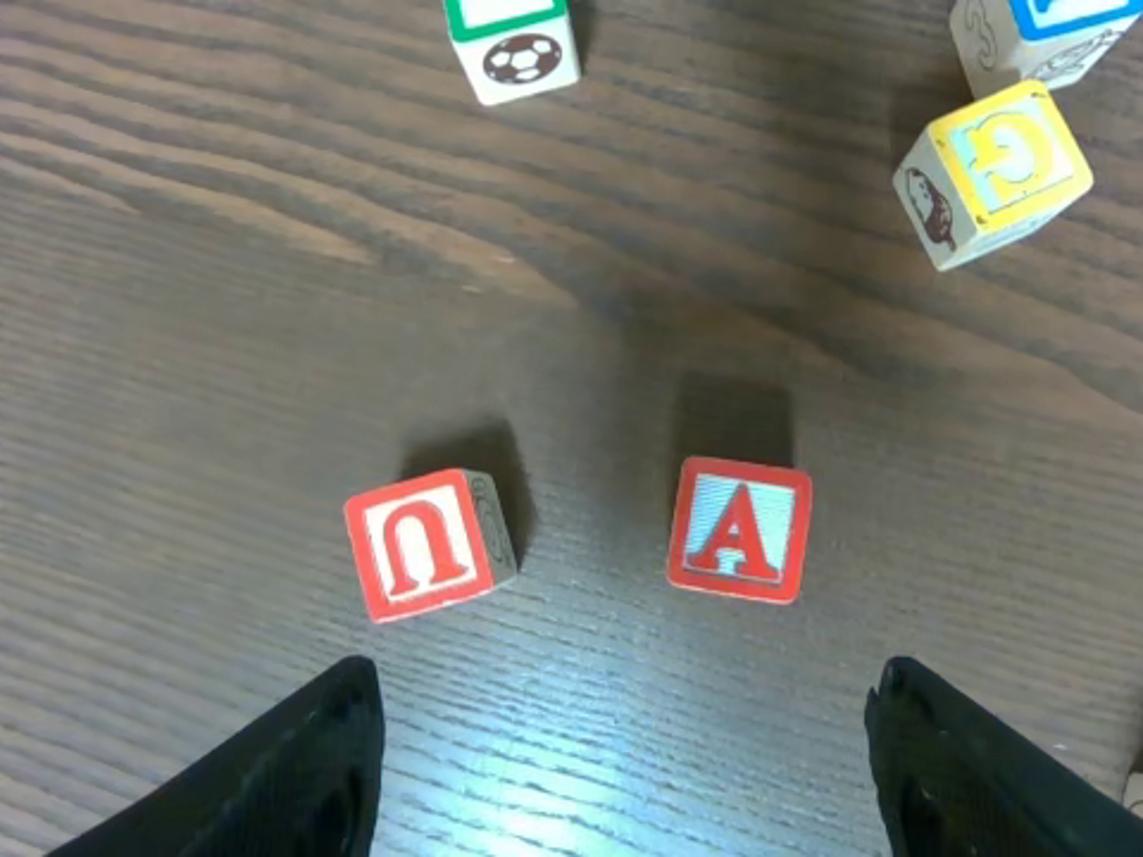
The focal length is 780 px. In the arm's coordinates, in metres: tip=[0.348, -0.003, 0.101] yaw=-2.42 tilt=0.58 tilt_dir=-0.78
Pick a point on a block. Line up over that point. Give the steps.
Block: at (991, 174)
Where the gripper would land: (634, 609)
Offset right in the picture ≈ 0.083 m
Offset up in the picture ≈ 0.104 m
Picture right, in the arm's axes = (cos(yaw), sin(yaw)) = (cos(-2.42), sin(-2.42)) = (-0.751, -0.661)
Picture up, in the arm's axes = (-sin(yaw), cos(yaw)) = (0.661, -0.751)
Move = offset right · picture right + offset up · picture up = 0.083 · (-0.751, -0.661) + 0.104 · (0.661, -0.751) = (0.006, -0.133) m
Goal = tip + move = (0.348, -0.003) + (0.006, -0.133) = (0.354, -0.136) m
Distance to move = √(0.006² + (-0.133)²) = 0.133 m
Lined up before the move (within 0.02 m)? 0.133 ≥ 0.02, so no
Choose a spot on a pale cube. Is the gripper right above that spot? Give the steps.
Pale cube: at (1025, 39)
Where the gripper would land: (634, 609)
Offset right in the picture ≈ 0.092 m
Offset up in the picture ≈ 0.138 m
Picture right, in the arm's axes = (cos(yaw), sin(yaw)) = (cos(-2.42), sin(-2.42)) = (-0.751, -0.661)
Picture up, in the arm's axes = (-sin(yaw), cos(yaw)) = (0.661, -0.751)
Move = offset right · picture right + offset up · picture up = 0.092 · (-0.751, -0.661) + 0.138 · (0.661, -0.751) = (0.022, -0.164) m
Goal = tip + move = (0.348, -0.003) + (0.022, -0.164) = (0.370, -0.167) m
Distance to move = √(0.022² + (-0.164)²) = 0.165 m
Lined up (within 0.02 m)? 0.165 ≥ 0.02, so no
